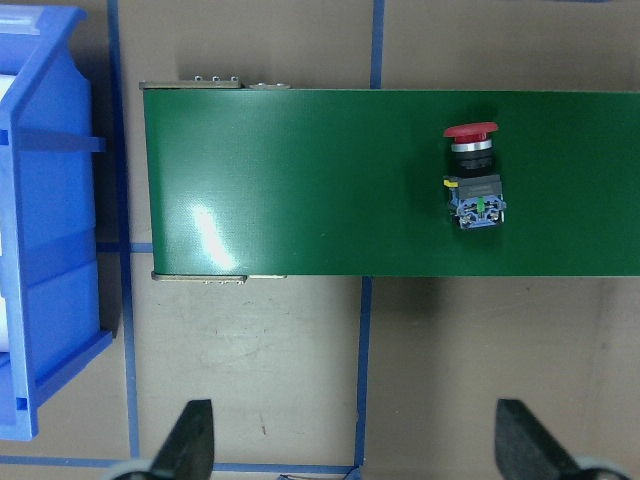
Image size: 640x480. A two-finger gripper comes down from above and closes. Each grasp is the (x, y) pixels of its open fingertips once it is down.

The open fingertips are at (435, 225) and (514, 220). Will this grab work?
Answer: Yes

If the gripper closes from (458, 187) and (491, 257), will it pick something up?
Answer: No

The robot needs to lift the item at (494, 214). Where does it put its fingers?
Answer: [[460, 118], [473, 231]]

